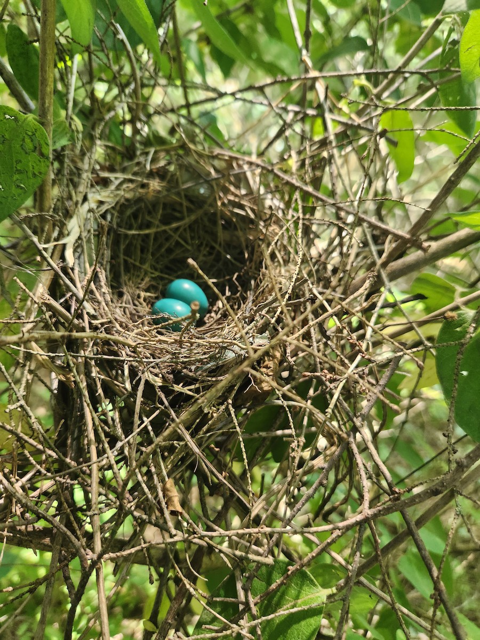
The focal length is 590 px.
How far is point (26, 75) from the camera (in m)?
0.24
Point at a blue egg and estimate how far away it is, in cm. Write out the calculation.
Position in the image: (188, 294)
Opposite edges: (169, 284), (208, 306)
Span in pixels = √((208 − 169)² + (306 − 284)²) = 45 px
Actual span ≈ 2.4 cm
Distance = focal length × actual span / span in pixels = 590 × 2.4 / 45 = 31.5 cm
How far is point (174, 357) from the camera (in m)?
0.24
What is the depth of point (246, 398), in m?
0.23
